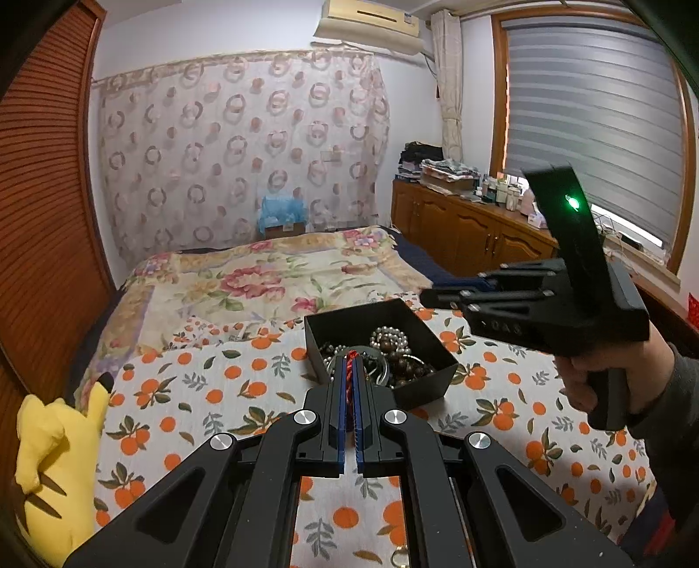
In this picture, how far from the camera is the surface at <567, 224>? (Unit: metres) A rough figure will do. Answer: Roughly 0.10 metres from the viewpoint.
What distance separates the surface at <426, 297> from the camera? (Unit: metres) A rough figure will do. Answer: 0.22 metres or so.
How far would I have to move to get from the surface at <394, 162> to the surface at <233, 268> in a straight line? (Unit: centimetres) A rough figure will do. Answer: ~170 centimetres
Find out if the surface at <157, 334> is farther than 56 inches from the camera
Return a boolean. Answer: false
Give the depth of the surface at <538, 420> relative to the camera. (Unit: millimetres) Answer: 240 millimetres from the camera.
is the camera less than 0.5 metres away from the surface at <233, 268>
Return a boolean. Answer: false
